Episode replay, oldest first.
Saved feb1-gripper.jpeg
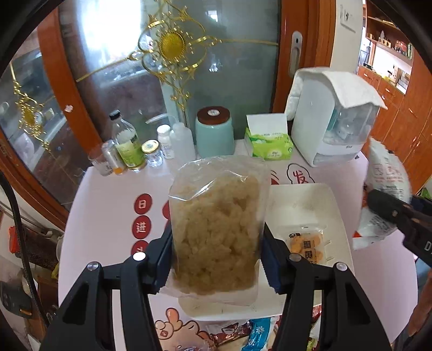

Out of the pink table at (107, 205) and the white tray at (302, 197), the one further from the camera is the pink table.
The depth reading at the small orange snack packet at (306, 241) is 279 mm.
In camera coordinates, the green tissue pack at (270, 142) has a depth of 432 mm.
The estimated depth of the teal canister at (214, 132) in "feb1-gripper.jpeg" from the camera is 404 mm.
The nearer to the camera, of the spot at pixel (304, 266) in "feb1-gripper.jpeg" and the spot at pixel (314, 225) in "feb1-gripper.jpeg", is the spot at pixel (304, 266) in "feb1-gripper.jpeg".
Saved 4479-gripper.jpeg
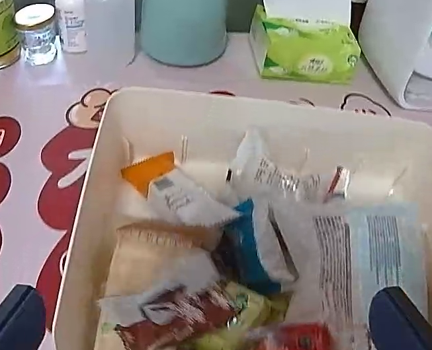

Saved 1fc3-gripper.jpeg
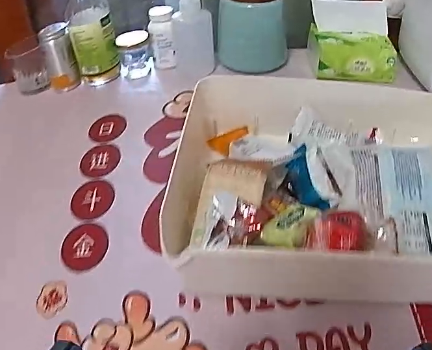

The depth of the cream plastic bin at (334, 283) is 311 mm.
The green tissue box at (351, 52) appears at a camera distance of 566 mm.
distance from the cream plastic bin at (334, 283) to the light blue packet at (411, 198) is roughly 113 mm
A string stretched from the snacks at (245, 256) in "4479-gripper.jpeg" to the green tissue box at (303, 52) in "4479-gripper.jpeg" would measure 287 mm.
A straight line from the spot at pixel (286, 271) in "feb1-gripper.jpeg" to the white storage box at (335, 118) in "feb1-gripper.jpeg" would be 451 mm long.
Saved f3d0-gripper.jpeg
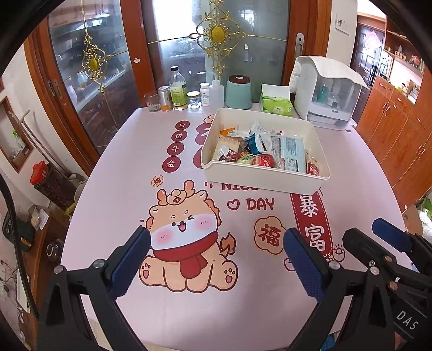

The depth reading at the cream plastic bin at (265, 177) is 360 mm.
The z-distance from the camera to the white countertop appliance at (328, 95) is 463 mm.
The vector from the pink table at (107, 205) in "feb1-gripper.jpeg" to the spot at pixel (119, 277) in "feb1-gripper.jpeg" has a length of 432 mm.
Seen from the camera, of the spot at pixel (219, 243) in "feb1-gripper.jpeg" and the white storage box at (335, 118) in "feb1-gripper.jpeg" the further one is the white storage box at (335, 118) in "feb1-gripper.jpeg".
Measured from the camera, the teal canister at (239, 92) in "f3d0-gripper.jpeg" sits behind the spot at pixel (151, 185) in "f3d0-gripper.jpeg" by 151 mm.
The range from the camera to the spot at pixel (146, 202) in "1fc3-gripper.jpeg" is 444 mm.
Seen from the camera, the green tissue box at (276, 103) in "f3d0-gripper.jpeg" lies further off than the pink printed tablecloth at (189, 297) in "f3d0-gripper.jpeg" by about 315 mm.
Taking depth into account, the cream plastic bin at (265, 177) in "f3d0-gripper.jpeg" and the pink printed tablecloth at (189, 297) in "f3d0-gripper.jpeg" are 299 mm apart.
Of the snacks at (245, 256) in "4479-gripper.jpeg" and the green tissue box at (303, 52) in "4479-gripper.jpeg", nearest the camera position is the snacks.
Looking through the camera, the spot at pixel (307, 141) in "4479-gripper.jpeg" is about 375 mm away.
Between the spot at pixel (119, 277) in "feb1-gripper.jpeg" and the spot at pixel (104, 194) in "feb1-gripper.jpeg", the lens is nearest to the spot at pixel (119, 277) in "feb1-gripper.jpeg".
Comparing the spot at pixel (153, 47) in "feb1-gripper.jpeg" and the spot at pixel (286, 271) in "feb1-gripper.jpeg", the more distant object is the spot at pixel (153, 47) in "feb1-gripper.jpeg".
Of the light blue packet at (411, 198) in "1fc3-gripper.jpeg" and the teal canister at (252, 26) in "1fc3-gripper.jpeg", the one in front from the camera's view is the light blue packet.
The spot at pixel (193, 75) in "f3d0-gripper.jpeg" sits 623 mm from the camera.
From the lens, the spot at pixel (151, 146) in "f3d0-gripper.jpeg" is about 520 mm away.
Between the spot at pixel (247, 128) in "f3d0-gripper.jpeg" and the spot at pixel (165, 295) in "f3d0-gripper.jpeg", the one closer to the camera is the spot at pixel (165, 295) in "f3d0-gripper.jpeg".
